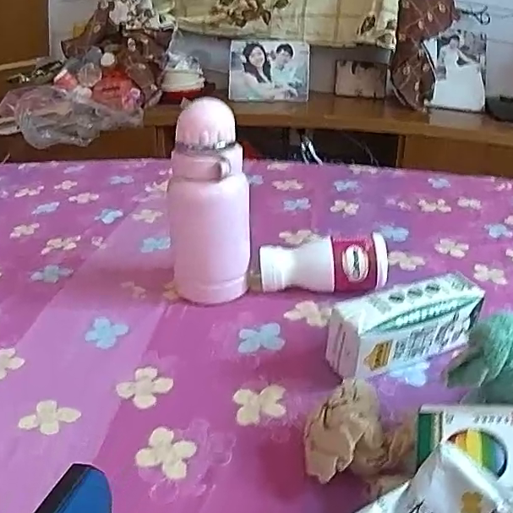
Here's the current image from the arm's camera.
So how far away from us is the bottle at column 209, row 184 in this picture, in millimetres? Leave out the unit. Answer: 377
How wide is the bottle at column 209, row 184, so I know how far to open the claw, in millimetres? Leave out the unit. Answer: 64
